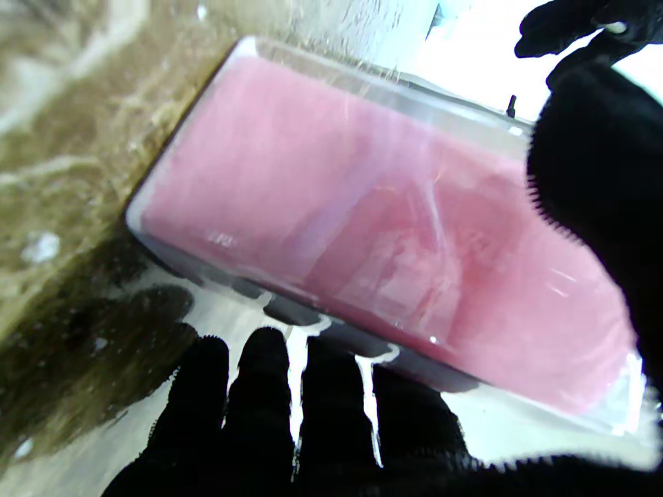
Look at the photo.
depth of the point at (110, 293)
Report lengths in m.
0.090
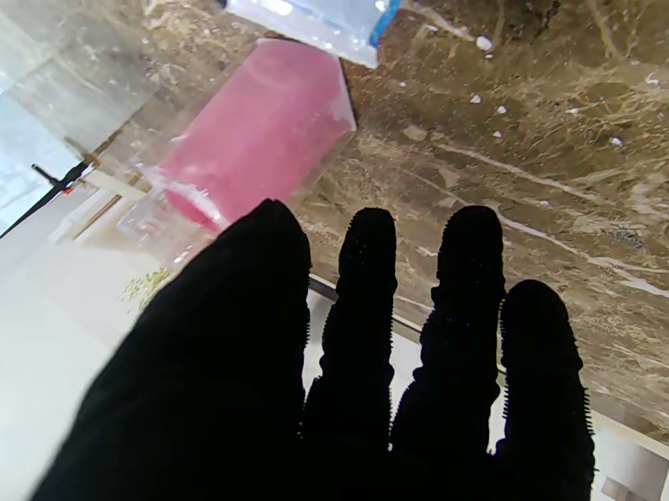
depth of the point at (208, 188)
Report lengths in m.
0.170
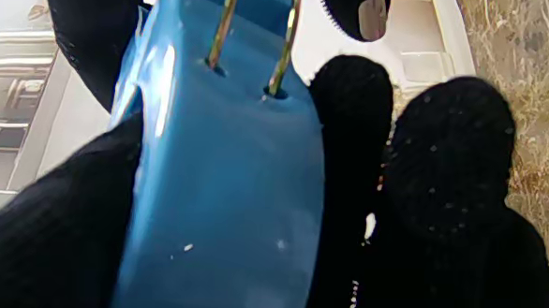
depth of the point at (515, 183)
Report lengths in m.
0.570
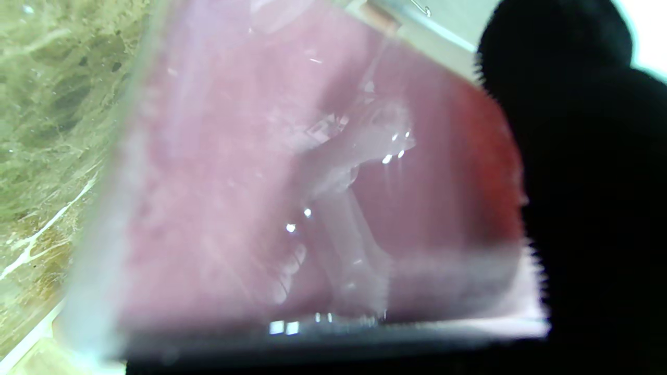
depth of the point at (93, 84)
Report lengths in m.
0.149
